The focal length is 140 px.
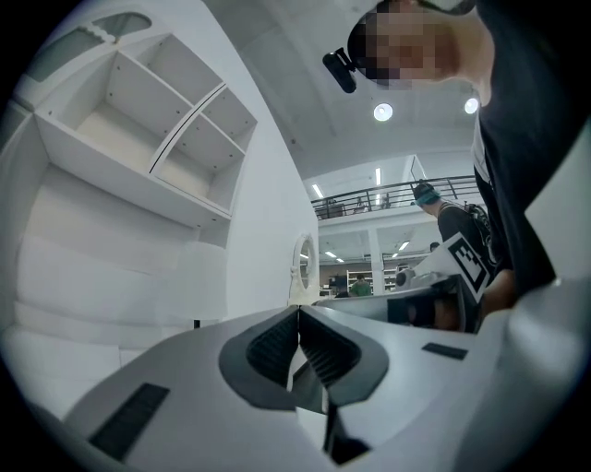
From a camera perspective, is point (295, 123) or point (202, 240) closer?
point (202, 240)

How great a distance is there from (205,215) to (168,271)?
277 millimetres

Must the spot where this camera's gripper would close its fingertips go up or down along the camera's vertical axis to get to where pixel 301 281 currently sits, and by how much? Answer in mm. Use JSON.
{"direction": "down", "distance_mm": 383}

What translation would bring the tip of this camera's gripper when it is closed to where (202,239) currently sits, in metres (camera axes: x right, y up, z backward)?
(-0.397, 0.041, -0.414)

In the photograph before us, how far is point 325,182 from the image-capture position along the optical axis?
537.9 cm

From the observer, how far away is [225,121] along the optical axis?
597mm

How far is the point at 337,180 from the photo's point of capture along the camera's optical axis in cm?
521.1

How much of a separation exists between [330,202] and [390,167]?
2860 mm

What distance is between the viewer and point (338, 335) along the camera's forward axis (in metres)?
0.065

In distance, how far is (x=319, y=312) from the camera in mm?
94

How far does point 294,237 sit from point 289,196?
422mm

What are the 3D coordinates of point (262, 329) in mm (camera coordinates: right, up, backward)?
(-19, -54, -71)

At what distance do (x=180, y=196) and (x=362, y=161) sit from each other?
16.655 feet

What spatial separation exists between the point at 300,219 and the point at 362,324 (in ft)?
5.002

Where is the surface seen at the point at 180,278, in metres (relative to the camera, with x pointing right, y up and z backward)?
(-0.246, -0.092, -0.243)

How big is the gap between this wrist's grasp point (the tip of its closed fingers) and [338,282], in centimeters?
693.5

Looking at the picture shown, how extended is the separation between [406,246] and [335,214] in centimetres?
315.0

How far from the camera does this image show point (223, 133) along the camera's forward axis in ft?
1.405

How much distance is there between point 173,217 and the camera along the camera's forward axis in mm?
429

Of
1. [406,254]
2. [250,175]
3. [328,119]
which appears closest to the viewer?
[250,175]

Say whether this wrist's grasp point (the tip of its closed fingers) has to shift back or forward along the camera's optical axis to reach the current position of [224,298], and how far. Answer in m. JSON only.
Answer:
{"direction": "forward", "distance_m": 0.194}

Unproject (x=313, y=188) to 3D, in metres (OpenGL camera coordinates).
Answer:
(0.760, 2.015, -5.668)

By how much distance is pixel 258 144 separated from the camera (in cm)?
101.5

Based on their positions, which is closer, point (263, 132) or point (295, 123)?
point (263, 132)

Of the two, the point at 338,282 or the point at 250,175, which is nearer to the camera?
the point at 250,175

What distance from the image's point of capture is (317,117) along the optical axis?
3.626m

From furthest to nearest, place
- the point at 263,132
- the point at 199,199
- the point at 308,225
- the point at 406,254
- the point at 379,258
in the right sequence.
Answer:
the point at 406,254
the point at 379,258
the point at 308,225
the point at 263,132
the point at 199,199
